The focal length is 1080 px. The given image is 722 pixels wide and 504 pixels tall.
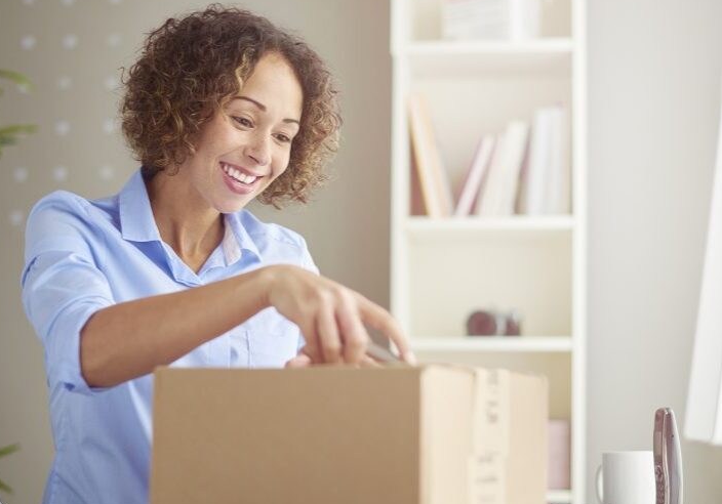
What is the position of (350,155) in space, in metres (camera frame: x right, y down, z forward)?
(-0.03, -0.28, 3.12)

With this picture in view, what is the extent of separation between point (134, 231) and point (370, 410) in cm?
79

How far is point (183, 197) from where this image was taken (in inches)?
65.8

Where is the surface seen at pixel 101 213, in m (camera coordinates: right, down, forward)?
(-0.36, -0.05, 1.48)

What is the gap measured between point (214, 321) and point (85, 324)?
0.16 metres

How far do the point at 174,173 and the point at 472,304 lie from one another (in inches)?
57.2

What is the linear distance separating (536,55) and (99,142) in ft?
4.44

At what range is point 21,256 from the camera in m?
3.29

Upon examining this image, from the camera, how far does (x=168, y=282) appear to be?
59.7 inches

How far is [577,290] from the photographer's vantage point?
269 centimetres

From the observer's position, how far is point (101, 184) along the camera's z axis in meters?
3.28

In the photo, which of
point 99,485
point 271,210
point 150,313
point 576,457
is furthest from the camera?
point 271,210

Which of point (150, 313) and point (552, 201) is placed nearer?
point (150, 313)

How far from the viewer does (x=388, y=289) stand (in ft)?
10.0

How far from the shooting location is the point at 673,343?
2966mm

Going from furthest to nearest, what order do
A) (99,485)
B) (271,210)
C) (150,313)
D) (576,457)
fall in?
(271,210) > (576,457) > (99,485) > (150,313)

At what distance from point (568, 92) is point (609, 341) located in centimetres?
69

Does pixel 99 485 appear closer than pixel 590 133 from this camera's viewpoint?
Yes

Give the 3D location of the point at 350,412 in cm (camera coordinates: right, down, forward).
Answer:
(-1, 12, 80)

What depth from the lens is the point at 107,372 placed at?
103 centimetres

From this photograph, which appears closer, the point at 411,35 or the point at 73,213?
the point at 73,213

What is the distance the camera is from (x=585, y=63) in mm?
3010

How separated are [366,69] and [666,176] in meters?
0.90
